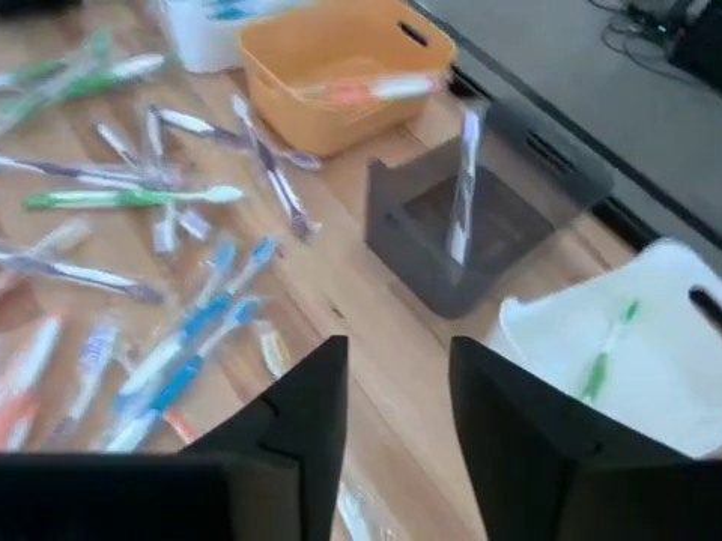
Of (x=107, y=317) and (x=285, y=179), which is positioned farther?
(x=285, y=179)

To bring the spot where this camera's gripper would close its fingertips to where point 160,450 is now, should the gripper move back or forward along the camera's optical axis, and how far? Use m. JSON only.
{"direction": "forward", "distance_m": 0.212}

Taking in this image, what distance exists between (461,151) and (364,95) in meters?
0.113

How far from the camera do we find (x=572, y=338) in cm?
41.8

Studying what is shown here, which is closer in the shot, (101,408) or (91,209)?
(101,408)

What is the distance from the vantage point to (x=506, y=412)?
0.075 m

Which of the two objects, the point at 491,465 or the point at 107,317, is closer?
the point at 491,465

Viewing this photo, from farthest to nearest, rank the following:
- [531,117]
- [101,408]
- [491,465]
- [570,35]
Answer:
[570,35] → [531,117] → [101,408] → [491,465]

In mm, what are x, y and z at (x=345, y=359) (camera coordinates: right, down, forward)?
(-3, 17, 95)

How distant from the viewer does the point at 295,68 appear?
546 mm

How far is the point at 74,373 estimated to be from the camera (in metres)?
0.340

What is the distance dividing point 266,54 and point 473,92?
243mm

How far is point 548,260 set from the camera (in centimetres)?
47.3

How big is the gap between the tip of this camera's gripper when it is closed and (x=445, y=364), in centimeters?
29.6

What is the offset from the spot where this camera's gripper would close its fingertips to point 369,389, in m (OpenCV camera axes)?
(-0.003, 0.072, 0.261)

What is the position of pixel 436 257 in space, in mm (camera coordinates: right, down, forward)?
(56, -9, 365)

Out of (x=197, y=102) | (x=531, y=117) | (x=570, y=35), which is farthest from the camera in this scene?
(x=570, y=35)

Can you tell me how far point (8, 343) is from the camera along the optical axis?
13.52 inches

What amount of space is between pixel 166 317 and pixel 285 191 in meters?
0.159

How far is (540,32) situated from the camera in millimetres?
2521

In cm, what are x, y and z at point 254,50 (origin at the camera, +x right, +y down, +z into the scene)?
(-10.8, -22.3, 49.2)

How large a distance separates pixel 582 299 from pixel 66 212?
44.2 centimetres

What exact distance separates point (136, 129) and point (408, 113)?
0.280 m

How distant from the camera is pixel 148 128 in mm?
481

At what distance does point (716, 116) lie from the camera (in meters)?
2.311

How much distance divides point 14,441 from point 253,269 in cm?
20.0

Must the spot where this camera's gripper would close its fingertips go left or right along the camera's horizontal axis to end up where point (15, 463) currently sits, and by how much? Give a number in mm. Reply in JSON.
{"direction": "left", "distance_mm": 34}
